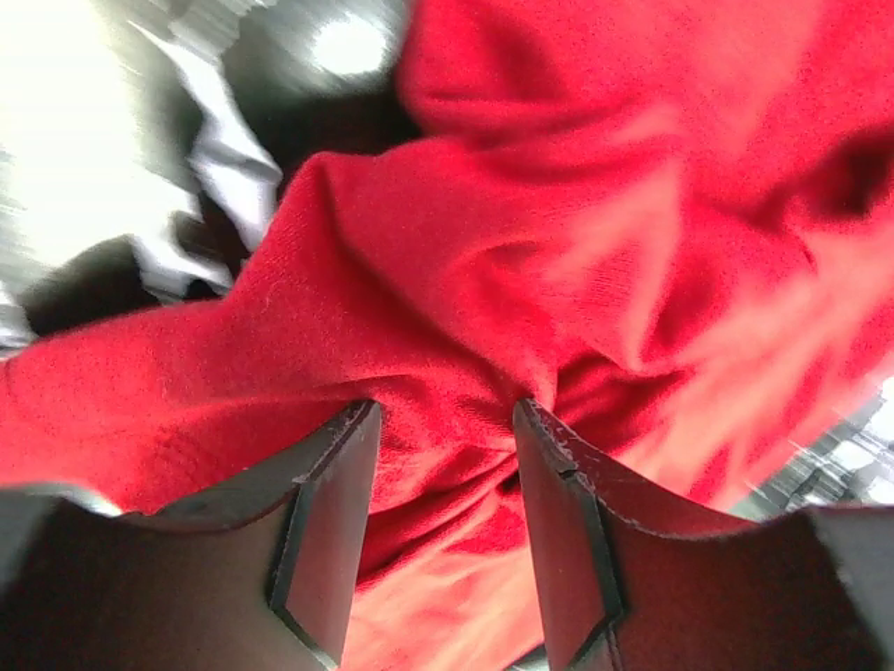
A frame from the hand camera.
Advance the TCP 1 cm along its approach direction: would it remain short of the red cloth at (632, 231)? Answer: Yes.
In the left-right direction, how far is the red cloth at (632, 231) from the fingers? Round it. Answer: Roughly 0.05 m right.
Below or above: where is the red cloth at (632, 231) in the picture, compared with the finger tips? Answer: In the picture, the red cloth at (632, 231) is above the finger tips.
